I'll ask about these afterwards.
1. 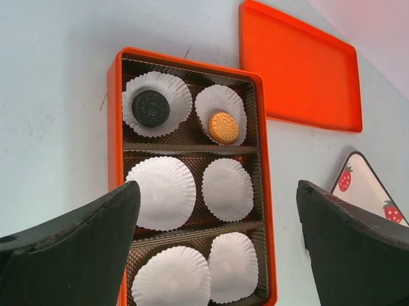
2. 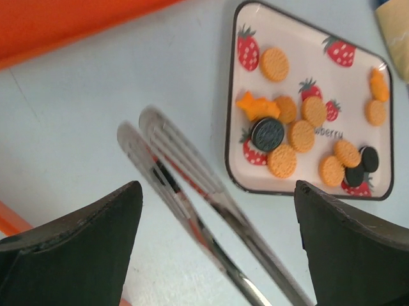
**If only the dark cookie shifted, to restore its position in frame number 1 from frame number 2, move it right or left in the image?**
Left

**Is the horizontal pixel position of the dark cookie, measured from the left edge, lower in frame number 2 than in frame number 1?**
No

